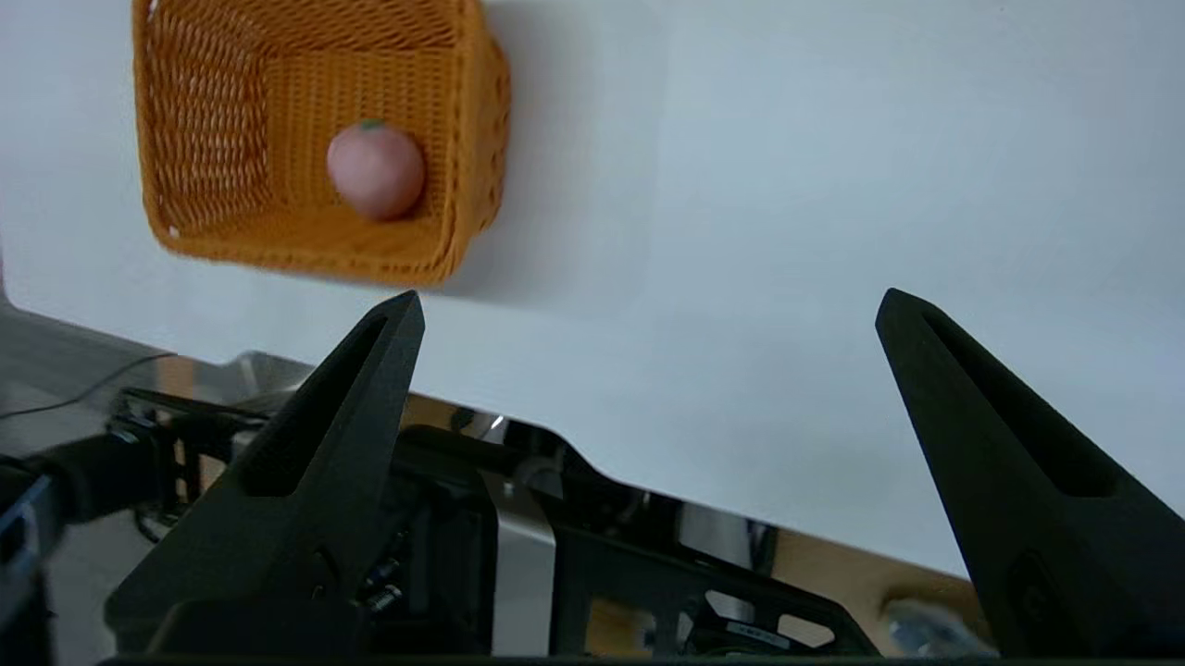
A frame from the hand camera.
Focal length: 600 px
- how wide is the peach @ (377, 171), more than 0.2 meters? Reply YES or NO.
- NO
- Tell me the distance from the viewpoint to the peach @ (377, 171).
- 0.421 meters
